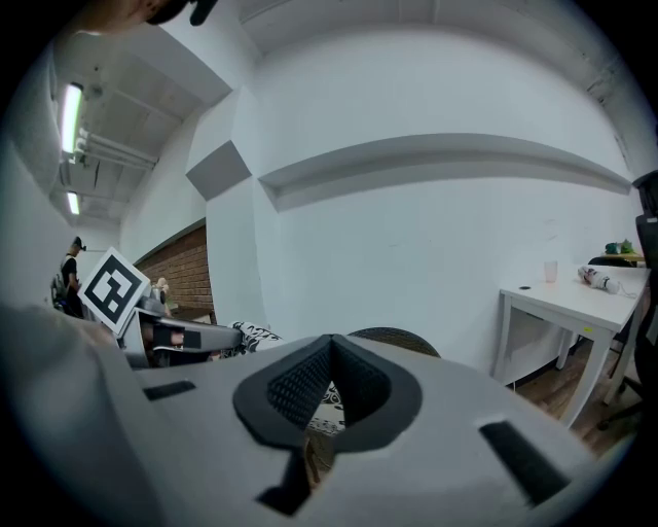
distance camera pixel [263, 324]
Answer: approx. 67.0 cm
distance camera pixel [239, 277]
Answer: approx. 70.8 cm
distance camera pixel [435, 294]
Answer: approx. 63.8 cm
